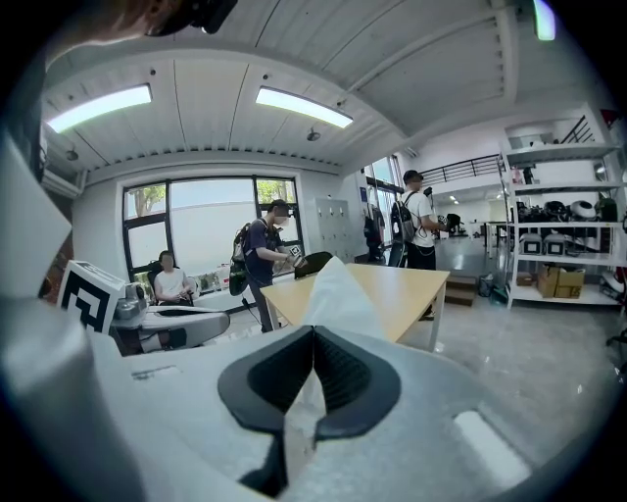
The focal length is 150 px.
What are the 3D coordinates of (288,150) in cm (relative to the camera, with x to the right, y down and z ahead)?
(-49.9, -194.1, 247.2)

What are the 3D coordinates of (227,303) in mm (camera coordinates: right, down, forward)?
(-1502, 872, 2283)

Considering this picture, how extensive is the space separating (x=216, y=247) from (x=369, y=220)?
10.935ft

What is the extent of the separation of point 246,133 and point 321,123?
1.142m

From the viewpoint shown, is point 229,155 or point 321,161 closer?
point 229,155

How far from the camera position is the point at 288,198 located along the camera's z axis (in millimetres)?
3114

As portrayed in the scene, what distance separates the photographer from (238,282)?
156.8cm

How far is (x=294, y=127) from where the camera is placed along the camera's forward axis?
1853mm

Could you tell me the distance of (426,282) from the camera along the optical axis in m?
0.732

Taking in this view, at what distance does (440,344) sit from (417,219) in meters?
1.258

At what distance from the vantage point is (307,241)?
10.400 ft

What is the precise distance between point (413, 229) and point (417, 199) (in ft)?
1.006

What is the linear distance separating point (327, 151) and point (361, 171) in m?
1.883

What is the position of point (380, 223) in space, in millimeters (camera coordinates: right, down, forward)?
(1665, -758, 3553)

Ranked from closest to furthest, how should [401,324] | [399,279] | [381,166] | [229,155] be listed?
[401,324]
[399,279]
[229,155]
[381,166]

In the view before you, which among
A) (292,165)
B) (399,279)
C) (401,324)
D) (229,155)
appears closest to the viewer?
(401,324)

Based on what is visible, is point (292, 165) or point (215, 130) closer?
point (215, 130)

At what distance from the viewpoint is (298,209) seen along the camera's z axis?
321.3 centimetres

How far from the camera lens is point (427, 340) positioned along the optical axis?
1.115m

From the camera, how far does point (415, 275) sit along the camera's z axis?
0.899 m

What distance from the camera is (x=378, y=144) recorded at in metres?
2.393

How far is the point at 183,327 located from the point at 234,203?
2.942 meters

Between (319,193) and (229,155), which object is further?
(319,193)
